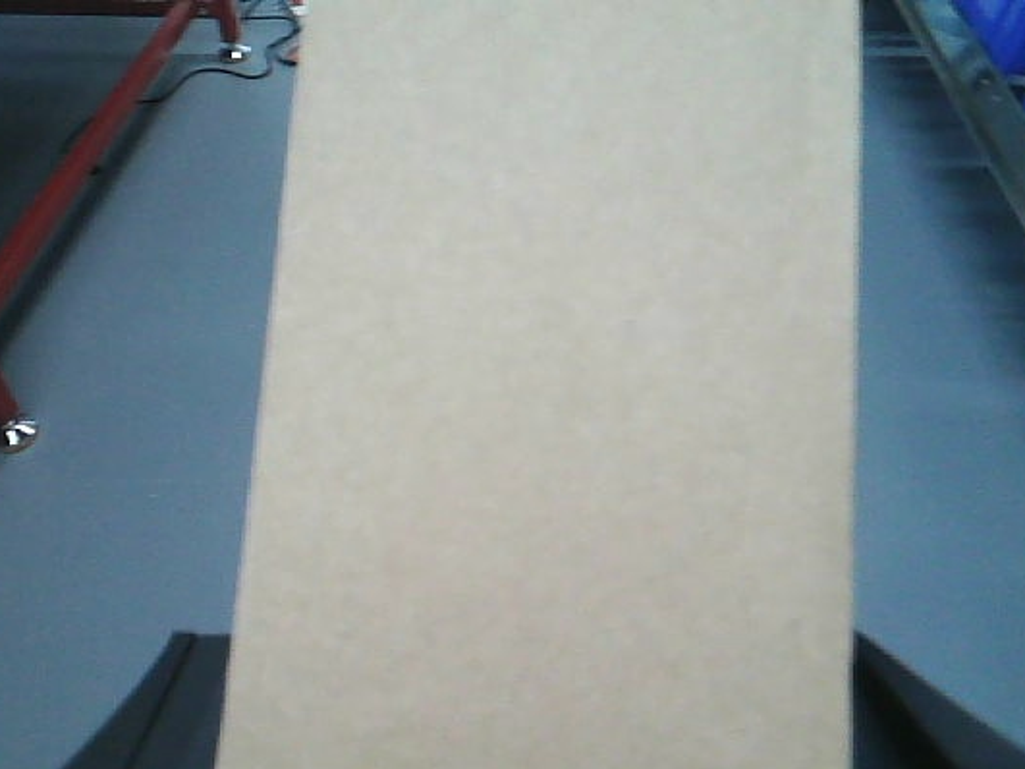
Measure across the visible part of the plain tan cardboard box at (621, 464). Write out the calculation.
Actual size ≈ 4.9 cm
Edges: (256, 459), (852, 468)
Size in the image = √((852 − 256)² + (468 − 459)²) = 596 px
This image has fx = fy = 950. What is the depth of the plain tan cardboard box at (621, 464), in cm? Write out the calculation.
Depth = focal length × actual size / size in the image = 950 × 4.9 / 596 = 7.8 cm
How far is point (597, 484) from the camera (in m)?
0.079
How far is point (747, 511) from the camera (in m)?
0.079
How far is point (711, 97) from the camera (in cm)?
8.4
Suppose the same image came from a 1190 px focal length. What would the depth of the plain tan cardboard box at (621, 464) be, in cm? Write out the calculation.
Depth = focal length × actual size / size in the image = 1190 × 4.9 / 596 = 9.8 cm
